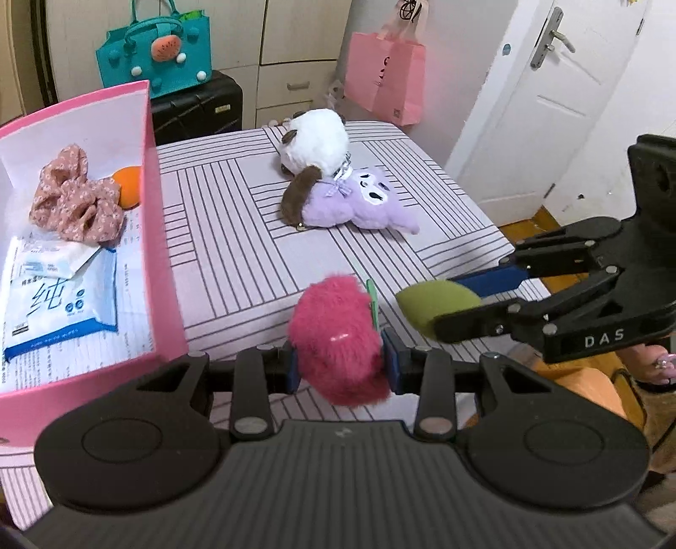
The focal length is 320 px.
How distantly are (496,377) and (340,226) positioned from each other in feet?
0.805

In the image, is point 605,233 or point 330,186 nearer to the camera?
point 605,233

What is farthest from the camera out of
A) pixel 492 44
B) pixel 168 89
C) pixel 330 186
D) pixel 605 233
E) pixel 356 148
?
pixel 168 89

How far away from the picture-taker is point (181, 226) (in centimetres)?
27.0

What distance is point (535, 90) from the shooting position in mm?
735

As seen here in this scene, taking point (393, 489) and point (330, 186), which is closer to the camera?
point (393, 489)

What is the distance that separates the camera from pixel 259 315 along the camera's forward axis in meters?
0.235

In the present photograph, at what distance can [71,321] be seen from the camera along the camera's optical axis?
165 mm

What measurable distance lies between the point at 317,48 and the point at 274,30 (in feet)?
0.686

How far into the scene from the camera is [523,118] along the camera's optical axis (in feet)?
2.715

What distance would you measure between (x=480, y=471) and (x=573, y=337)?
0.099 metres

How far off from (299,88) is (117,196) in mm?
1079

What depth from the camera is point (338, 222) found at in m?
0.296

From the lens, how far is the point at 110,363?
0.174 metres

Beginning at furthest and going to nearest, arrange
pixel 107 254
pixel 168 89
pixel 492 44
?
pixel 168 89 > pixel 492 44 > pixel 107 254

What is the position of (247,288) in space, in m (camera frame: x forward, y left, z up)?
(0.247, 0.075, -0.022)

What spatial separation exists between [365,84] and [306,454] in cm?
107.3

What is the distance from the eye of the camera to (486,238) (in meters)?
0.354

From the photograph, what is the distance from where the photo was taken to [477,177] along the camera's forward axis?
39.21 inches

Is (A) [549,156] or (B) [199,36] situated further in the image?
(A) [549,156]

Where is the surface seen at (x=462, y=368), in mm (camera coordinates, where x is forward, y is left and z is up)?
(95, -40, -35)

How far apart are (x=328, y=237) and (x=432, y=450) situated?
0.257 meters

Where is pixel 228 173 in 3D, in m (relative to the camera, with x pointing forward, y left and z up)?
(0.328, 0.124, 0.098)
